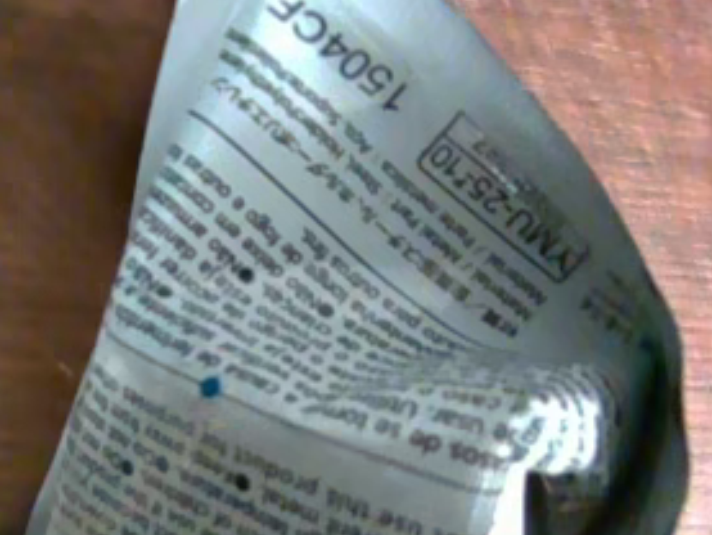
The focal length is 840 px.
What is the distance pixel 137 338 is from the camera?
0.07m

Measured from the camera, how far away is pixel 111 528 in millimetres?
71

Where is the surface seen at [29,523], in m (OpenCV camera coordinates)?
(-0.034, 0.027, 0.081)

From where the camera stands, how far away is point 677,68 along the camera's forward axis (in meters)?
0.10

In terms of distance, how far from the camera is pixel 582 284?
8.6 cm

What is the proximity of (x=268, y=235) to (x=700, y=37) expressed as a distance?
0.05 metres

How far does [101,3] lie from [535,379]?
5.1 cm

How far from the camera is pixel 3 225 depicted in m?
0.08

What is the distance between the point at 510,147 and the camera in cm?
8.3

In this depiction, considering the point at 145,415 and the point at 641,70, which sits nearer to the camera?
the point at 145,415

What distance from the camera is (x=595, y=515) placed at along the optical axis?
0.321ft

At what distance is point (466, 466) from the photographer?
64 millimetres

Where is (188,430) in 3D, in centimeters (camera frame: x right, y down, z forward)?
(-1.4, 1.4, 7.0)

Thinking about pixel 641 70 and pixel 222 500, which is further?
pixel 641 70

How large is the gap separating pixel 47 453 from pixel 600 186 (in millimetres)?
64

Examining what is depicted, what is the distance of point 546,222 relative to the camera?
3.33 inches

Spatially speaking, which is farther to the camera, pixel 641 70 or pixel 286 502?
pixel 641 70

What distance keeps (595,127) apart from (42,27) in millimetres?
58

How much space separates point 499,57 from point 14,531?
71 mm

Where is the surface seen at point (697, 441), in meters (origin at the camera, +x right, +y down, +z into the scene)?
(0.041, 0.022, 0.113)
